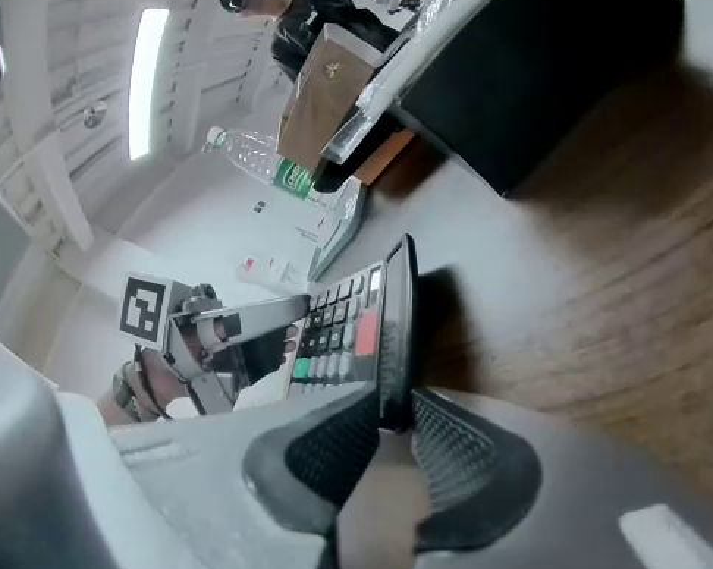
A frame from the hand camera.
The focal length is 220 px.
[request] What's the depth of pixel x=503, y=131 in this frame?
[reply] 8.3 centimeters
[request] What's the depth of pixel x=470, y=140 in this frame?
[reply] 8.9 centimeters
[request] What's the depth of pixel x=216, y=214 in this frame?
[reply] 259.0 centimeters
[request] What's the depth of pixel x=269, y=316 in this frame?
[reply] 20.3 centimeters
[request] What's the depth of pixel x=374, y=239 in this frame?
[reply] 27.9 centimeters
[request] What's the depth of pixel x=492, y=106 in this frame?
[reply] 7.5 centimeters
